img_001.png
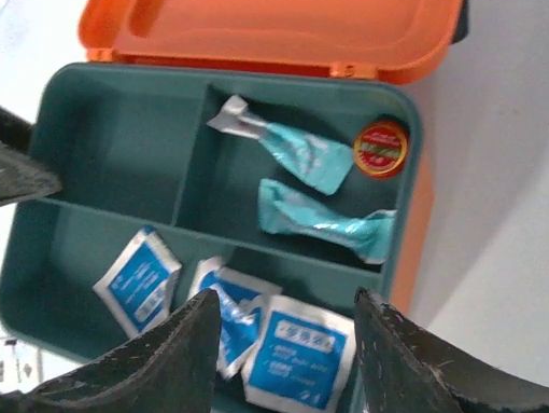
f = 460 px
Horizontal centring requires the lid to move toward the left.
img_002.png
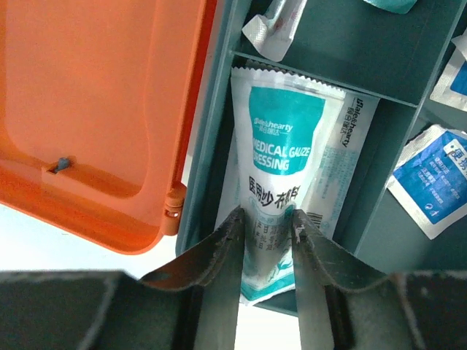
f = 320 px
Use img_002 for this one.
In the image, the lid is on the left.
